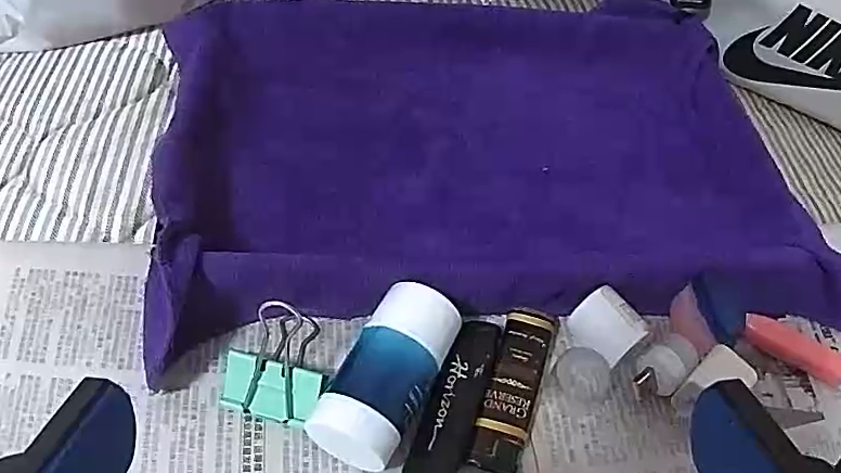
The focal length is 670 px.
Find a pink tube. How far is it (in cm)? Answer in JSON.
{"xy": [796, 347], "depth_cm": 29.4}
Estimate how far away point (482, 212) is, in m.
0.35
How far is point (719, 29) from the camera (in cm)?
42.6
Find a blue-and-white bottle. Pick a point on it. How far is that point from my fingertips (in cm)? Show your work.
Where the fingertips would meet: pixel (413, 367), depth ≈ 13.1 cm
Blue-and-white bottle: pixel (389, 374), depth ≈ 25.1 cm
Forward = object depth − fingertip depth = 25.1 − 13.1 = 12.0 cm
Right of the fingertips ≈ -1.0 cm
Down from the fingertips ≈ 3.5 cm
Total distance = √(forward² + right² + down²) = √(12.0² + (-1.0)² + 3.5²) = 12.5 cm
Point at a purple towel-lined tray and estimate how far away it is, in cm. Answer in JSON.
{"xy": [460, 136], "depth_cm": 38.6}
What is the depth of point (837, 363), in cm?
28.8
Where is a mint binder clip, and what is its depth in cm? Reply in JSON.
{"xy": [270, 380], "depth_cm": 26.2}
